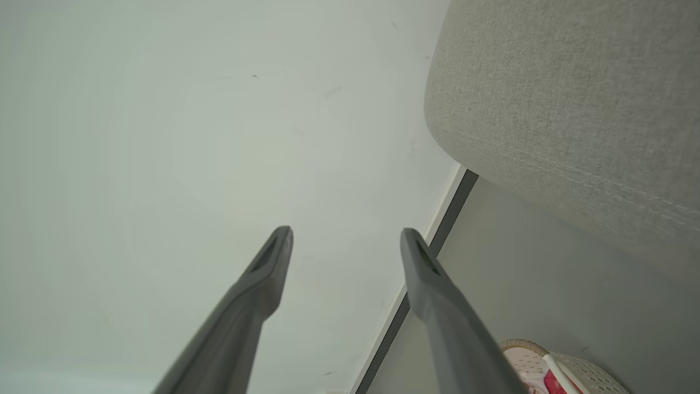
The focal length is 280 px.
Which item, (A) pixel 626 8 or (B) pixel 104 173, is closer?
(A) pixel 626 8

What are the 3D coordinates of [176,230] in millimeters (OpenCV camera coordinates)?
(-437, 84, 675)

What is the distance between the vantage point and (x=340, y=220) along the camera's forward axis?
73.4 cm

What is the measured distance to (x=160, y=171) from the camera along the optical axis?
61.8cm

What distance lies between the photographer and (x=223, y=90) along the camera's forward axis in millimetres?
580

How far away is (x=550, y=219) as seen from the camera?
1.695 feet

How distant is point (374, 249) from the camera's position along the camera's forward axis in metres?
0.79

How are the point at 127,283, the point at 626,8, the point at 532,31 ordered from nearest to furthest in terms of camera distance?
1. the point at 626,8
2. the point at 532,31
3. the point at 127,283

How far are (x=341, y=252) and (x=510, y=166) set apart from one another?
580mm

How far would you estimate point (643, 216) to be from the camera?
0.15 metres

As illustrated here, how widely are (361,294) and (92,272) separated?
741 mm

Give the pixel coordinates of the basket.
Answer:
[587, 376]

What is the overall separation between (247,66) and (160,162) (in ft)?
0.96

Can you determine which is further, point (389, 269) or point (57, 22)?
point (389, 269)

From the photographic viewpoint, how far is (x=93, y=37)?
1.664 feet

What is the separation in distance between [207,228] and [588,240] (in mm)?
802

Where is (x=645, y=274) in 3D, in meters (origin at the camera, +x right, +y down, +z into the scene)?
(0.416, 0.108, 0.356)

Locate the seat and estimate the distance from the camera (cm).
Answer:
(580, 95), 16.8 cm

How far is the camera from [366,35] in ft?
1.92
